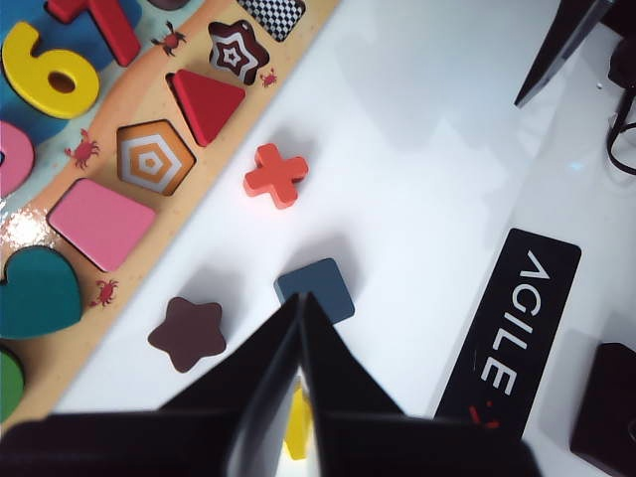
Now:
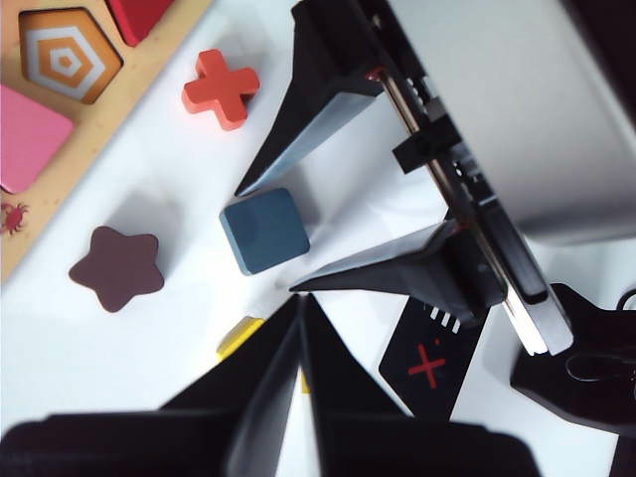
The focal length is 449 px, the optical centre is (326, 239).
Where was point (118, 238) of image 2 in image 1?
[189, 307]
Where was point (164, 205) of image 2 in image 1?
[227, 276]
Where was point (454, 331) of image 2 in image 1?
[507, 392]
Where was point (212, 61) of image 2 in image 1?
[268, 153]
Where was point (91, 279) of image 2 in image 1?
[166, 343]
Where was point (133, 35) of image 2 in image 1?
[204, 137]
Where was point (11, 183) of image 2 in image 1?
[105, 263]
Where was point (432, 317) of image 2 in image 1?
[483, 378]
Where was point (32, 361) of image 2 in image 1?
hidden
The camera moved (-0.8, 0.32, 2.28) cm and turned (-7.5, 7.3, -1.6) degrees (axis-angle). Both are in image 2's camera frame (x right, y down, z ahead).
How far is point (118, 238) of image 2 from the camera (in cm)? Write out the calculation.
Match in image 1: (189, 307)
Lens distortion: small
Corrected for the turn = (189, 307) rotated by (7.5, -7.3, 1.6) degrees = (124, 245)
Disparity in y = 245 - 238 = 7 px, too small to triangulate
Depth: about 19.7 cm
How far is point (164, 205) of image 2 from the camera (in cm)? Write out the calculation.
Match in image 1: (227, 276)
Lens distortion: small
Corrected for the turn = (227, 276) rotated by (7.5, -7.3, 1.6) degrees = (165, 214)
Disparity in y = 214 - 205 = 9 px, too small to triangulate
Depth: about 21.1 cm
